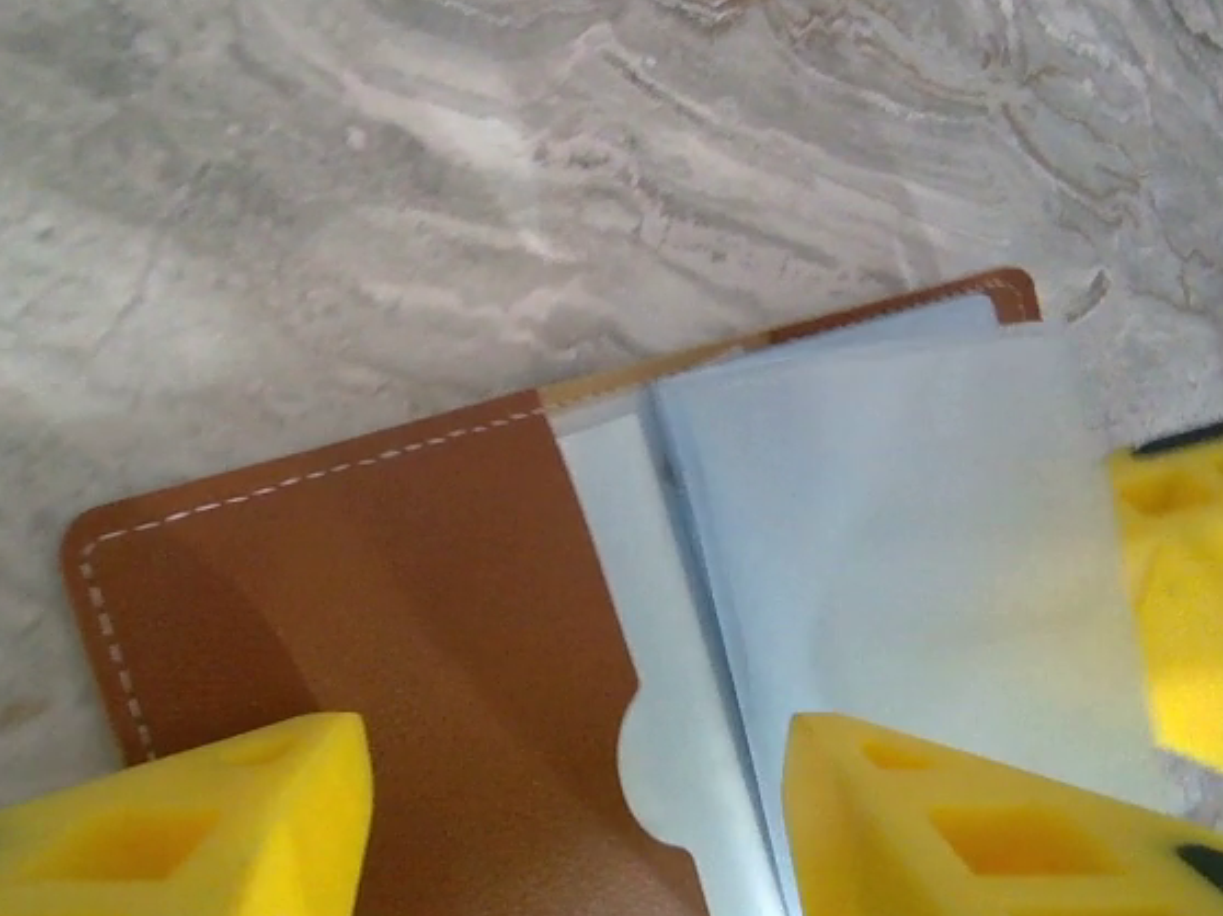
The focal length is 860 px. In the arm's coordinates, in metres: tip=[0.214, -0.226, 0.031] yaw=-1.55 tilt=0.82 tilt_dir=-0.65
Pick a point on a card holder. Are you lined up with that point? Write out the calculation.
Card holder: at (399, 612)
Where the gripper would land, going straight down: (498, 736)
Gap right in the image ≈ -0.013 m
Gap up in the image ≈ 0.015 m
Image right, in the arm's axes = (cos(yaw), sin(yaw)) = (cos(-1.55), sin(-1.55)) = (0.021, -1.000)
Image up, in the arm's axes = (-sin(yaw), cos(yaw)) = (1.000, 0.021)
Move = gap right × image right + gap up × image up = -0.013 × (0.021, -1.000) + 0.015 × (1.000, 0.021) = (0.015, 0.013) m
Goal = tip + move = (0.214, -0.226) + (0.015, 0.013) = (0.229, -0.213) m
Distance to move = √(0.015² + 0.013²) = 0.01985 m
Lined up (within 0.02 m)? 0.01985 < 0.02, so yes
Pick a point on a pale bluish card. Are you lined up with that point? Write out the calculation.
Pale bluish card: at (904, 546)
Where the gripper would land, going straight down: (498, 736)
Gap right in the image ≈ 0.072 m
Gap up in the image ≈ 0.025 m
Image right, in the arm's axes = (cos(yaw), sin(yaw)) = (cos(-1.55), sin(-1.55)) = (0.021, -1.000)
Image up, in the arm's axes = (-sin(yaw), cos(yaw)) = (1.000, 0.021)
Move = gap right × image right + gap up × image up = 0.072 × (0.021, -1.000) + 0.025 × (1.000, 0.021) = (0.027, -0.071) m
Goal = tip + move = (0.214, -0.226) + (0.027, -0.071) = (0.241, -0.297) m
Distance to move = √(0.027² + (-0.071)²) = 0.076 m
Lined up (within 0.02 m)? 0.076 ≥ 0.02, so no
